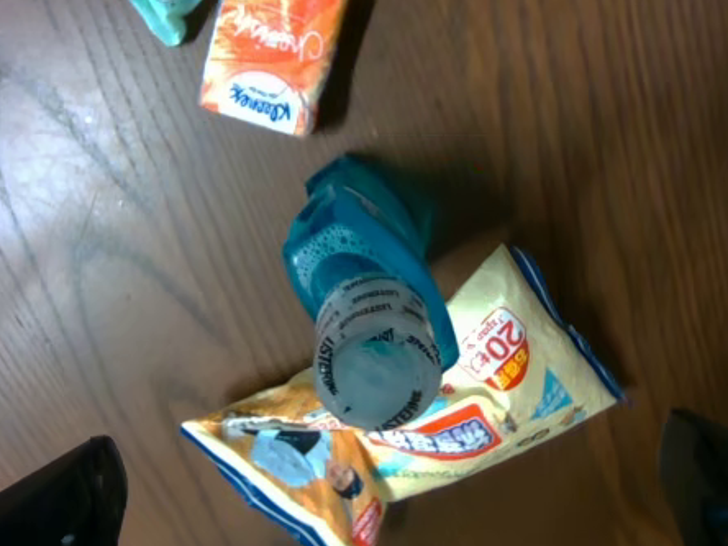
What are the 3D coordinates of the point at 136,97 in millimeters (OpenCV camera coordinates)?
(-116, -90, 271)

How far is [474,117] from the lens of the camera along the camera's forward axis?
0.28m

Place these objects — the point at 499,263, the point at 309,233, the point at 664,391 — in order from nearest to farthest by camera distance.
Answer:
the point at 309,233, the point at 499,263, the point at 664,391

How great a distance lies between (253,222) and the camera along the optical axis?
0.29m

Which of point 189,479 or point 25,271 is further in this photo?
point 189,479

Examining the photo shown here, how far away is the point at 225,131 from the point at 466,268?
151 mm

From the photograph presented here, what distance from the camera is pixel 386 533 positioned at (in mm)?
362

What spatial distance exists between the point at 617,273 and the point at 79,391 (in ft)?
1.08

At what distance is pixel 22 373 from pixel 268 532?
185 millimetres

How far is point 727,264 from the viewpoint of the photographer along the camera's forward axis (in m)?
0.31

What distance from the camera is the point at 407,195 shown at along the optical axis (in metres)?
0.29

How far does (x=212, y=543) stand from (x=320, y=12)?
334mm

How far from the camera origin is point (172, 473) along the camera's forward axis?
1.125 ft

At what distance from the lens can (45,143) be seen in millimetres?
278

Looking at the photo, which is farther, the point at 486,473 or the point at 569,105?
the point at 486,473

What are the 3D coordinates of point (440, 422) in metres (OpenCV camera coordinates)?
(0.038, 0.074, 0.264)

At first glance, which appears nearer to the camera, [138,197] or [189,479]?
[138,197]

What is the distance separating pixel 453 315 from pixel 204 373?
15.5 cm

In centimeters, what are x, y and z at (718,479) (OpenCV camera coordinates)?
(4.9, 2.8, 7.1)

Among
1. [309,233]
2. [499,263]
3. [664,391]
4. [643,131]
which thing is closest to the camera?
[309,233]

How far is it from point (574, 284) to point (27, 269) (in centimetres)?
31.2

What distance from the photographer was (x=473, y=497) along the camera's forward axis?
1.164 ft

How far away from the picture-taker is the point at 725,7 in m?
0.26
